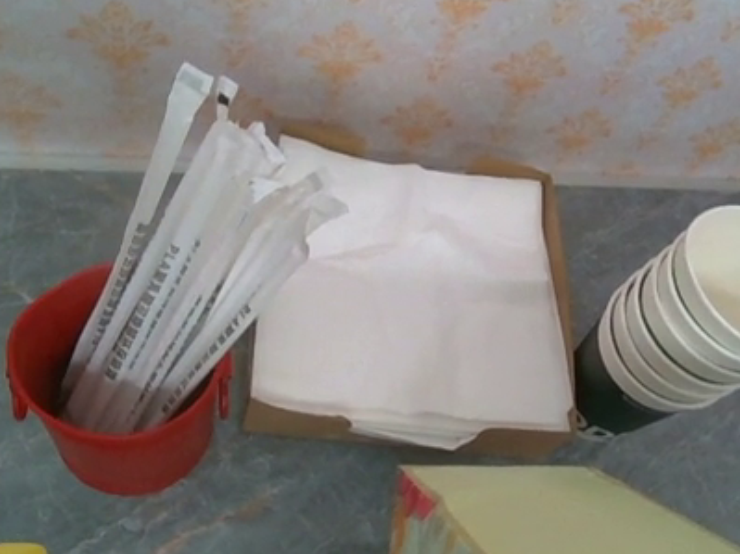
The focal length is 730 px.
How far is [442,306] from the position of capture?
1.606 feet

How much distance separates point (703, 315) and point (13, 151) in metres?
0.461

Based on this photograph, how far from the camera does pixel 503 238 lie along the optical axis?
0.532m

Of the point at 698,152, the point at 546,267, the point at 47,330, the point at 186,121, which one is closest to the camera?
the point at 186,121

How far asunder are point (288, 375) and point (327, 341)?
0.035 meters

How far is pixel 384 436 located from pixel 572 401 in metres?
0.124

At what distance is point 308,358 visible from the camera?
0.447 meters

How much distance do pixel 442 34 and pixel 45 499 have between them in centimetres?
38.5

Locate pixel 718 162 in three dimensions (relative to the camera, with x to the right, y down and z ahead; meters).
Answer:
(0.331, -0.109, 0.678)

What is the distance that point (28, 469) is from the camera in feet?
1.396

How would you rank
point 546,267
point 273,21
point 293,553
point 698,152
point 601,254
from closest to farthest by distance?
point 293,553, point 273,21, point 546,267, point 601,254, point 698,152

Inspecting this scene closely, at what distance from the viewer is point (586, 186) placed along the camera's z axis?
63.6 cm

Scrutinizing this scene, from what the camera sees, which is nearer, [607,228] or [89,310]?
[89,310]

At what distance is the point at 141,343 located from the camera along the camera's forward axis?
0.372 metres

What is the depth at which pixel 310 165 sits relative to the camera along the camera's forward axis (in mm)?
523

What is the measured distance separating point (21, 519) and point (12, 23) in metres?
0.292

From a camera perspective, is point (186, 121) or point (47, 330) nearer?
point (186, 121)

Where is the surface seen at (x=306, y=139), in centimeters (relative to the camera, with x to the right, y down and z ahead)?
(-4.4, -9.7, 52.8)

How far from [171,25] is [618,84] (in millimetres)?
334

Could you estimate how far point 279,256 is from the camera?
0.323m

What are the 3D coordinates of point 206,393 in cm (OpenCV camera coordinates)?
(-8.1, 5.9, 36.7)

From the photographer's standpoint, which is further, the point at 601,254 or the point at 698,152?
the point at 698,152

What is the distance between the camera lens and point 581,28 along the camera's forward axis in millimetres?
516
